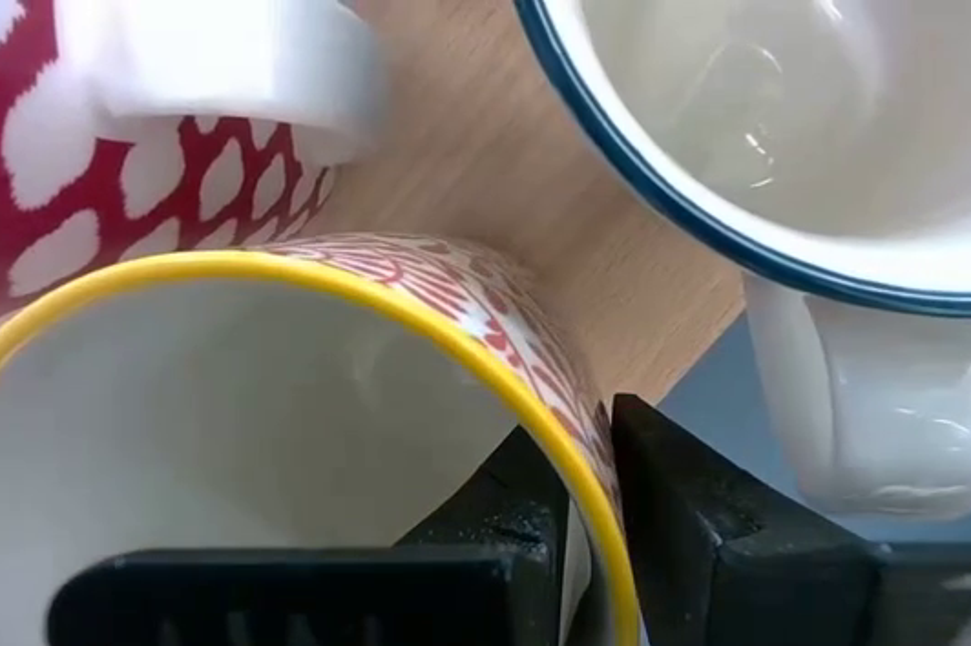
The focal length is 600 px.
**Which way across the photo must the blue-rimmed white mug near x=842, y=128 be dragged so that it reaches the red-and-white mug near x=75, y=183? Pick right or left.
(A) right
(B) left**
(B)

**Is the red-and-white mug near x=75, y=183 closer to the camera or farther from it than the blue-rimmed white mug near x=842, y=128?
(A) farther
(B) closer**
(B)

**which way vertically in the image should the gripper go to back away from the red-and-white mug near x=75, y=183, down or up?
(A) up
(B) down**
(B)

**Which vertical direction in the image leads the gripper away from the blue-rimmed white mug near x=842, y=128?
(A) up
(B) down**
(B)

